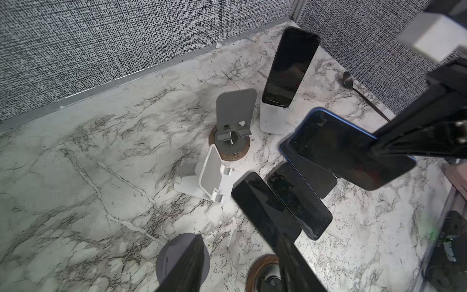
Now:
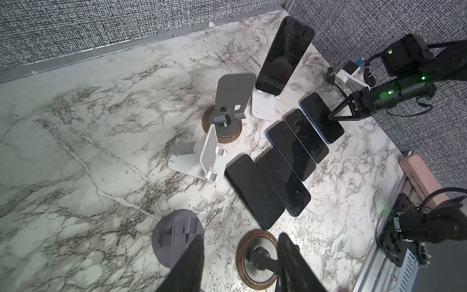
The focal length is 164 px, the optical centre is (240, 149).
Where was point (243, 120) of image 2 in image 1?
[251, 136]
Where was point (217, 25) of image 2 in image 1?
[224, 45]
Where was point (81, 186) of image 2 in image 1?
[93, 210]
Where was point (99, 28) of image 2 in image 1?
[116, 62]
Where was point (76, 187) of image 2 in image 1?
[88, 212]
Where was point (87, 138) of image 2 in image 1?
[101, 163]
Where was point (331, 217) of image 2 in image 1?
[358, 241]
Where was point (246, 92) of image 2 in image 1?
[249, 108]
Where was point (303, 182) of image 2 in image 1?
[322, 199]
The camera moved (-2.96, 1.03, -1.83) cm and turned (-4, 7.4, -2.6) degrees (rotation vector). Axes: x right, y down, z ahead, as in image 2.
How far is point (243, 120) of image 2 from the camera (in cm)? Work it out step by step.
In image 1: (251, 136)
Lens distortion: small
Without the rotation = (251, 136) rotated by (4, -7.4, 2.6) degrees = (231, 124)
Parallax in x = 231 - 243 = -12 px
Pixels from centre = 231 - 240 = -9 px
Depth = (focal length · move right - pixels from centre · move ahead) / parallax = (164 · (-2.96) - (-9) · (-1.83)) / (-12) = (-485.44 - 16.47) / (-12) = -501.91 / (-12) = 41.8 cm
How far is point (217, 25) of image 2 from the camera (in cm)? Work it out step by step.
In image 1: (224, 45)
Lens distortion: small, but non-square pixels can throw off triangulation
Estimated depth ≈ 50.5 cm
